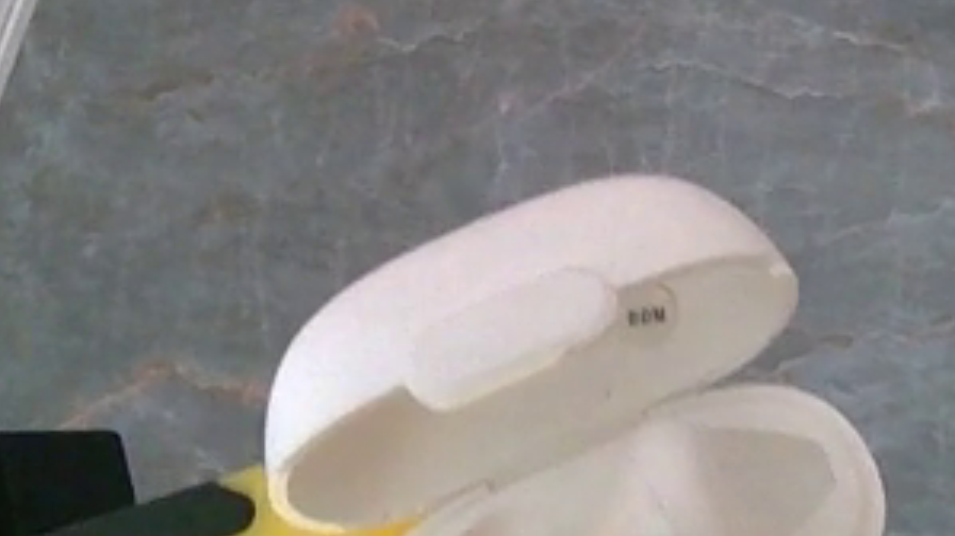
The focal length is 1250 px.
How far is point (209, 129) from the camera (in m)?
0.512
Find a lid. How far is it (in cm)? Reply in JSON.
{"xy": [512, 346], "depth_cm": 9.4}
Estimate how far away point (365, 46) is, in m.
0.491
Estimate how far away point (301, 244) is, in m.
0.483
